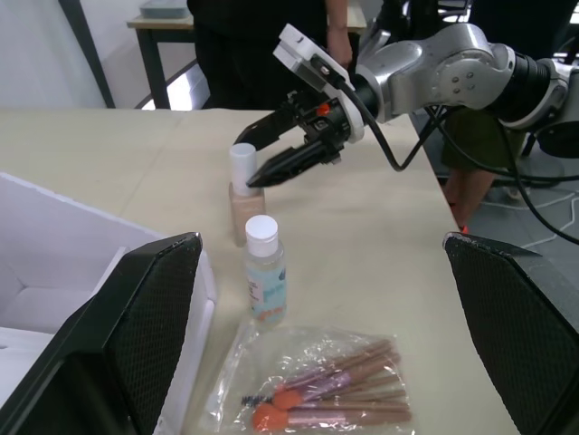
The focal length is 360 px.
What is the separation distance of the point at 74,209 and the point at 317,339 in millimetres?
209

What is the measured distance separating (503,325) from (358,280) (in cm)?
27.3

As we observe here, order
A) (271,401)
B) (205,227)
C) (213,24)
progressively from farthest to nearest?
(213,24)
(205,227)
(271,401)

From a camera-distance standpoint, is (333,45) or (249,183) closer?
(249,183)

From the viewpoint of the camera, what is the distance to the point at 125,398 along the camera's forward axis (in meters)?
0.061

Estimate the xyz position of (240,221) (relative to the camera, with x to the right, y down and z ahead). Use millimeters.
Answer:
(-46, 7, 346)

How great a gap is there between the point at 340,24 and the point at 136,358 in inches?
38.43

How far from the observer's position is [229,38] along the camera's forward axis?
86.7 centimetres

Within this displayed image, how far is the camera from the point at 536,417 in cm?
6.5

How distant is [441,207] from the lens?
0.435 metres

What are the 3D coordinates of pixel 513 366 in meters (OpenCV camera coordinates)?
(0.047, 0.032, 0.073)

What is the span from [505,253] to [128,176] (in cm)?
51.7

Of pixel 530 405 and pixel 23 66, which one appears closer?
pixel 530 405

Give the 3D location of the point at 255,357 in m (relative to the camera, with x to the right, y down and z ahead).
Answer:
(-0.026, 0.114, 0.284)

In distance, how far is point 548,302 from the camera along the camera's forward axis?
0.201 feet

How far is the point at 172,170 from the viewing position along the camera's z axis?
51.5 cm

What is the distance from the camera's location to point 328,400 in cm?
25.5

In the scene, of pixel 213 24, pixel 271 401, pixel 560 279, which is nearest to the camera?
pixel 560 279

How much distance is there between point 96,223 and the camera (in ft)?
0.825

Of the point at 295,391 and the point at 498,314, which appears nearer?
the point at 498,314

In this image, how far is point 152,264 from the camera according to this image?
0.071m

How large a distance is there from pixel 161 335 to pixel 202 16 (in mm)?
957

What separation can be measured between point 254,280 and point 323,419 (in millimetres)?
108
